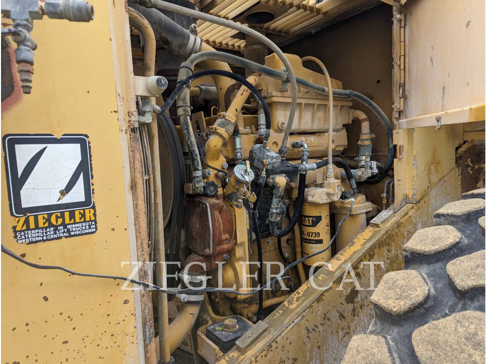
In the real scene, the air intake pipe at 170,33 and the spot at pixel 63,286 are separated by 1.02 metres, point to point.
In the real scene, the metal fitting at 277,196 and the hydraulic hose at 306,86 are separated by 0.54 metres, point to point.
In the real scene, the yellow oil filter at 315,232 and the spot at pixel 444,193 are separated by 0.61 metres, point to point.
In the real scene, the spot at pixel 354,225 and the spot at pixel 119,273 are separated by 1.19 metres, point to point.
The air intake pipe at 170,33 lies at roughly 1.67 metres from the camera.
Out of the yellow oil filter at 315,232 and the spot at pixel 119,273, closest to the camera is the spot at pixel 119,273.
